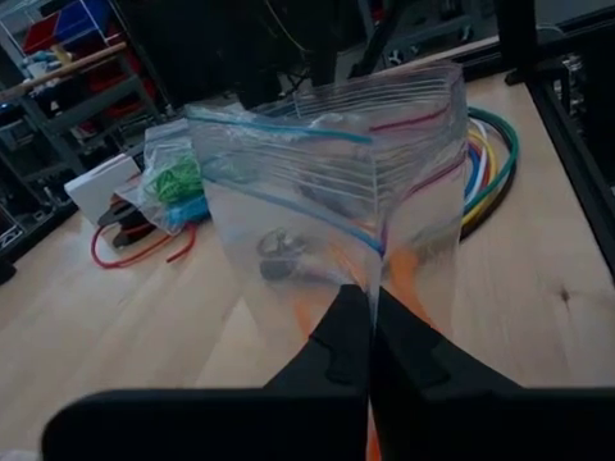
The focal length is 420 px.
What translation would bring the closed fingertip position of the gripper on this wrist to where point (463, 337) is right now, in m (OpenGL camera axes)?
(0.068, -0.038, -0.112)

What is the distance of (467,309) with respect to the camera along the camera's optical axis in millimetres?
235

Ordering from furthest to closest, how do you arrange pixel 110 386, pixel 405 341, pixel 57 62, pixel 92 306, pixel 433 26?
pixel 57 62
pixel 433 26
pixel 92 306
pixel 110 386
pixel 405 341

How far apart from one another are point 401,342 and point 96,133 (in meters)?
4.304

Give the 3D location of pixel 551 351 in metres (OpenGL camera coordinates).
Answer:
(0.119, -0.059, -0.193)

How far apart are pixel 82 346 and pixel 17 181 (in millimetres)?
4035

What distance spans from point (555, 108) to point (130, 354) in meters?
0.441

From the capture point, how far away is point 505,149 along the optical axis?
0.360m

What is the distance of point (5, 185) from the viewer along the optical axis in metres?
3.669

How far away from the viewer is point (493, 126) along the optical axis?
39.8 cm

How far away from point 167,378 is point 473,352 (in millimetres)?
202

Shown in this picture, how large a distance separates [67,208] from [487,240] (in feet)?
2.312

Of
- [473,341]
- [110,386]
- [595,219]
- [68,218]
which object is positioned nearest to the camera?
[473,341]

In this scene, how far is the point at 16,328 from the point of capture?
1.466 ft

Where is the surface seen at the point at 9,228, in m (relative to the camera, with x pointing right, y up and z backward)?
(-0.925, 0.006, -1.332)

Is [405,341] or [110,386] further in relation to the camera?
[110,386]

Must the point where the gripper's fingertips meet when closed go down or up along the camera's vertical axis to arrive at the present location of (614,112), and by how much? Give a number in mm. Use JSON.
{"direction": "up", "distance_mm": 171}

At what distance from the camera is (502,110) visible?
429 mm

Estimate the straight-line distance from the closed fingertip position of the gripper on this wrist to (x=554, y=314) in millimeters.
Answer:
153

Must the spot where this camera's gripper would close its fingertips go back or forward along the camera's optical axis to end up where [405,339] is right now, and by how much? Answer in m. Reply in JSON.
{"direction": "back", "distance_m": 0.034}

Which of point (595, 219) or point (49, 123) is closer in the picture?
point (595, 219)

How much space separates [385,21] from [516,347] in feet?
1.475

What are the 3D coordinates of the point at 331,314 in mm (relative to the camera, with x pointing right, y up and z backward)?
(5, -18, -87)

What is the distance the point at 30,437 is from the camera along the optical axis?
292 millimetres

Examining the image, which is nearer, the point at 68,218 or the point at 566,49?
the point at 566,49

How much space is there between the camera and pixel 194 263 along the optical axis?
0.413m

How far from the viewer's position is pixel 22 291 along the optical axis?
52.9cm
